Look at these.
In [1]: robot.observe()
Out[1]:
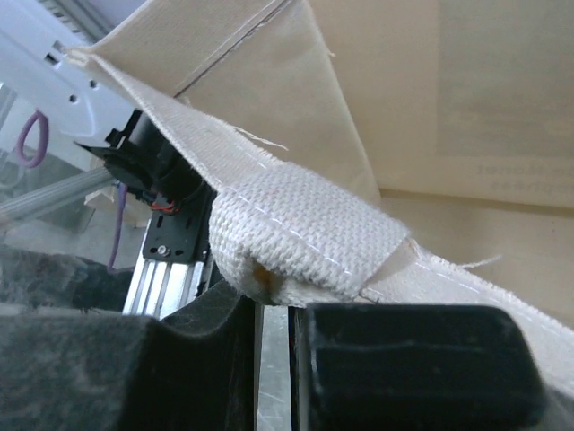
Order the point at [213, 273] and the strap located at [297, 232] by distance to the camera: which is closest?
the strap located at [297, 232]
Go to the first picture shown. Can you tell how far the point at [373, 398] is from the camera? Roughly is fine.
~1 inch
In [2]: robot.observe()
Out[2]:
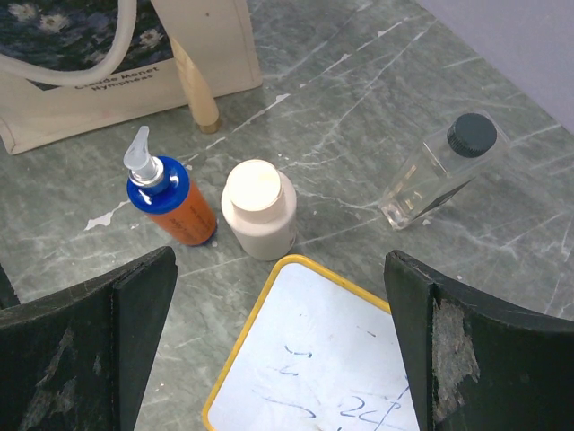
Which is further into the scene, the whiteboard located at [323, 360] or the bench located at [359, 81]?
the bench
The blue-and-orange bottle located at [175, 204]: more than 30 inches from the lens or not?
no
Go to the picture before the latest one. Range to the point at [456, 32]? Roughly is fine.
~8 inches
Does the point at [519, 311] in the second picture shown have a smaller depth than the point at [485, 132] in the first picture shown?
yes
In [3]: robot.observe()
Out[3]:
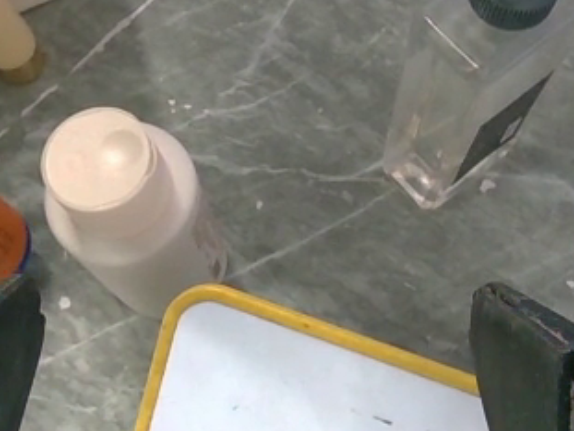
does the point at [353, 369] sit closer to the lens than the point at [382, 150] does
yes
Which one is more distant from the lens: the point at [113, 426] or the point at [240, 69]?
the point at [240, 69]
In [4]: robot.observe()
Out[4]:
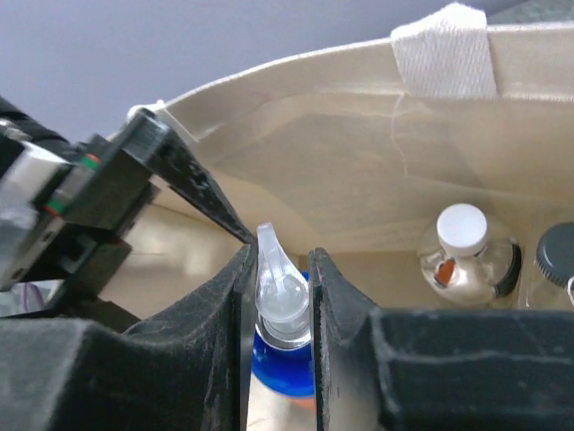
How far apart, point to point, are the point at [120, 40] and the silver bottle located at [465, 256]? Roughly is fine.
~20 inches
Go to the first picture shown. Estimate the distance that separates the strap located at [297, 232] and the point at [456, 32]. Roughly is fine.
~7 inches
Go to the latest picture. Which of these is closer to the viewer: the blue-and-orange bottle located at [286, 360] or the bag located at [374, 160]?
the blue-and-orange bottle
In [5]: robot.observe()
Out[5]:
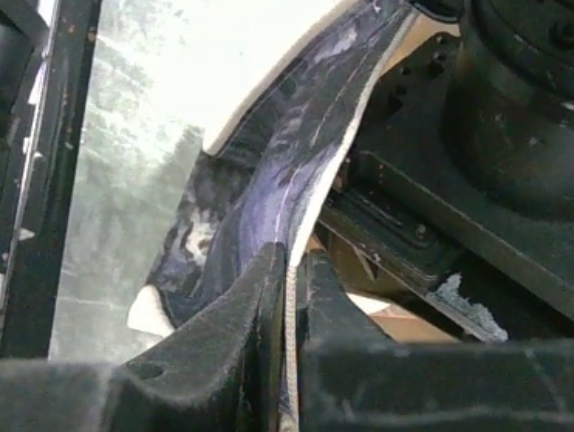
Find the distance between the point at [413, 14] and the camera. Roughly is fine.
~6 inches
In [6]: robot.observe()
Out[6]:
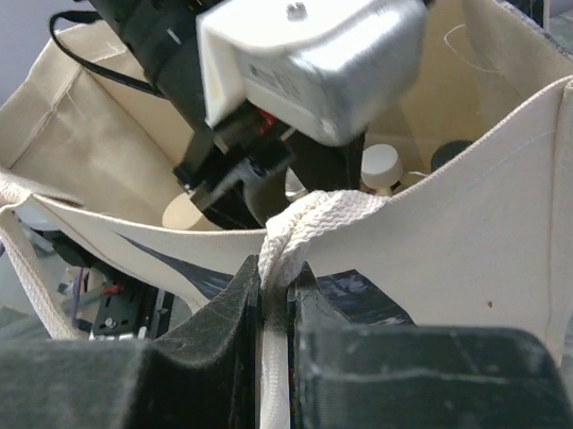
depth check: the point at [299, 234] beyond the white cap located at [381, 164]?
no
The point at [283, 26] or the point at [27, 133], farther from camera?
the point at [27, 133]
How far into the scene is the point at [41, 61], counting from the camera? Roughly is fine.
~13 inches
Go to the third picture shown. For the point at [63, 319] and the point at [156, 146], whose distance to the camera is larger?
the point at [63, 319]
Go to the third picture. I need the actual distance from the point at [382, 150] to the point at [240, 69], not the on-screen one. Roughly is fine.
~4 inches
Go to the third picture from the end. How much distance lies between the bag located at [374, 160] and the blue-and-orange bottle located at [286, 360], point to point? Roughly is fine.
~6 inches
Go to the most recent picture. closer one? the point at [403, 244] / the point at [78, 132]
the point at [403, 244]
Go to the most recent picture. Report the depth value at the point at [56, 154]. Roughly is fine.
~13 inches
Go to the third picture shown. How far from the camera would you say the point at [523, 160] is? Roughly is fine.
~18 inches
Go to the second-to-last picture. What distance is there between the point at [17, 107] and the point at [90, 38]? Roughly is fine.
~6 inches
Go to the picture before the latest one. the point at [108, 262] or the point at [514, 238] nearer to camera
the point at [514, 238]
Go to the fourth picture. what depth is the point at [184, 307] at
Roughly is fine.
~3 inches
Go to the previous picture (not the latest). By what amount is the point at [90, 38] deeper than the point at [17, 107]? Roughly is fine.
~5 inches
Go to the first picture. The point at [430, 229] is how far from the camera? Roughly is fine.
~13 inches
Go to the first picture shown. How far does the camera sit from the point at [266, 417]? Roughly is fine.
~13 inches
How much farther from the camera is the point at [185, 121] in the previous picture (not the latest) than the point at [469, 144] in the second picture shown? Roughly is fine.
7 inches
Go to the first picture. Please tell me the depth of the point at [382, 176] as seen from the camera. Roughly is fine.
~13 inches
